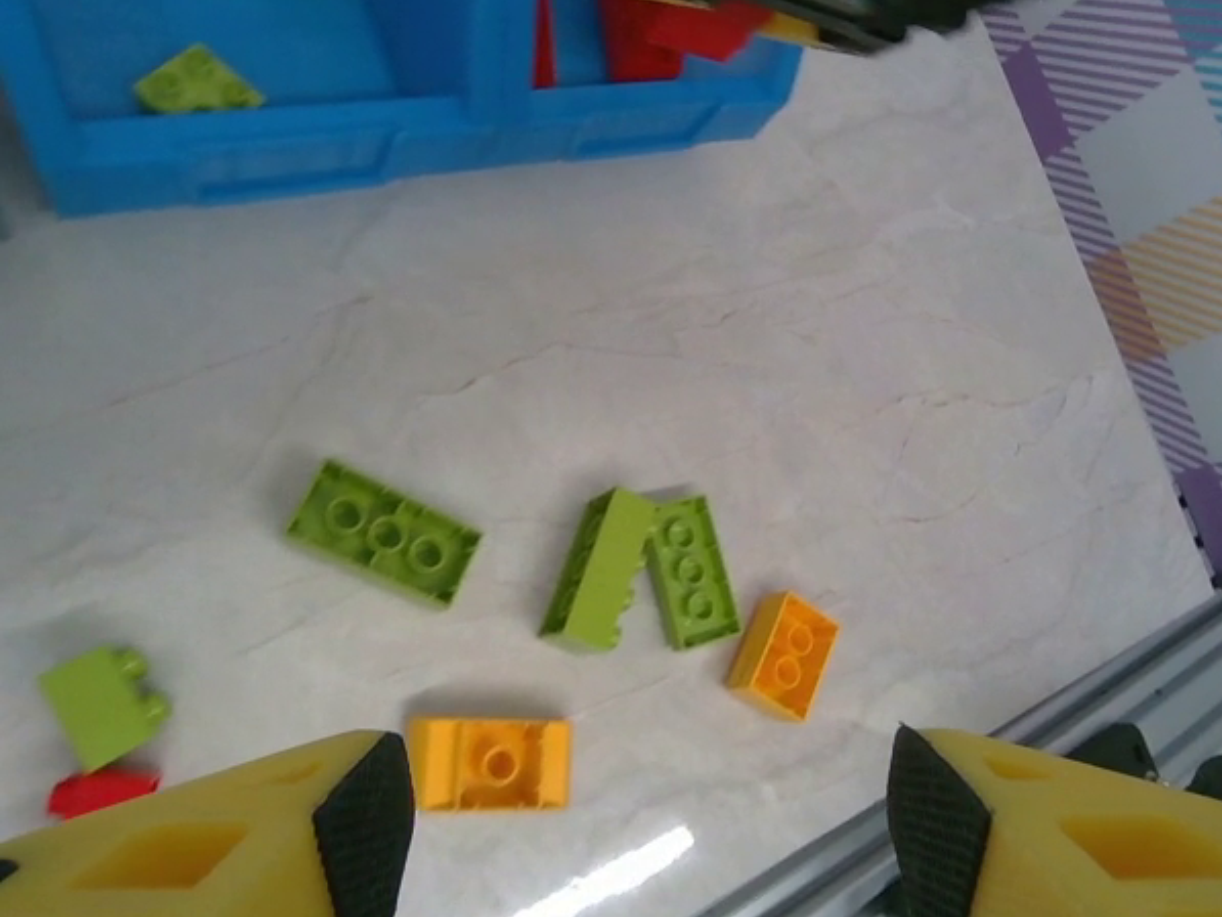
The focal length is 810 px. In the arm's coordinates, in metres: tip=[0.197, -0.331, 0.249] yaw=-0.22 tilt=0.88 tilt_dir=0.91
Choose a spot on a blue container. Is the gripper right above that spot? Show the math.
Blue container: pixel (394, 76)
Going straight down, the gripper lands at: (358, 746)
Gap right in the picture ≈ -0.015 m, after correcting for the viewing angle (in raw pixels, the point is right of the landing spot)
Gap up in the picture ≈ 0.278 m
Picture right, in the arm's axes = (cos(yaw), sin(yaw)) = (cos(-0.22), sin(-0.22)) = (0.976, -0.218)
Picture up, in the arm's axes = (-sin(yaw), cos(yaw)) = (0.218, 0.976)
Move = gap right * picture right + gap up * picture up = -0.015 * (0.976, -0.218) + 0.278 * (0.218, 0.976) = (0.046, 0.275) m
Goal = tip + move = (0.197, -0.331) + (0.046, 0.275) = (0.243, -0.056) m
Length of the move = sqrt(0.046^2 + 0.275^2) = 0.279 m
Lined up (within 0.02 m)? 0.279 >= 0.02, so no
